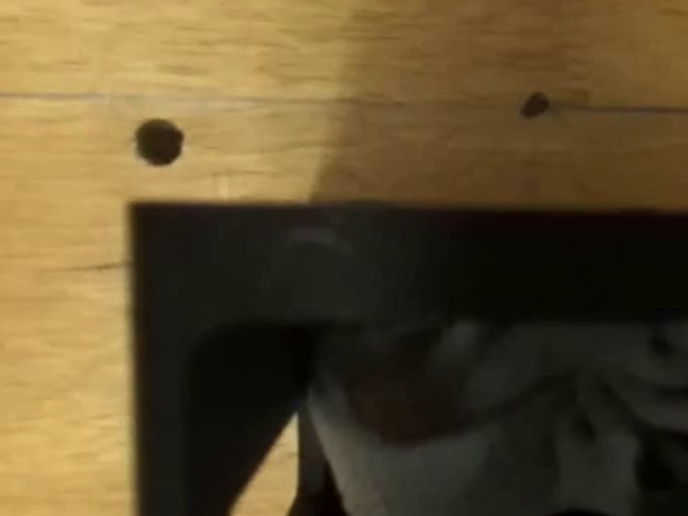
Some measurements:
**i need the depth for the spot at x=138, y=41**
0.228 metres.

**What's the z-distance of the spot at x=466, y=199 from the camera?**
Approximately 0.224 metres.

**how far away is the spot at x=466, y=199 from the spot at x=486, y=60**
Roughly 0.030 metres in a straight line.

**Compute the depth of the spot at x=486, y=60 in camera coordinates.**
Estimated at 0.222 metres.

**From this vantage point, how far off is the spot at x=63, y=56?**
It's 0.229 metres away.

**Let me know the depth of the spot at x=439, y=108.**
About 0.223 metres.

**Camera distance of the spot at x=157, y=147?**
It's about 0.229 metres away.

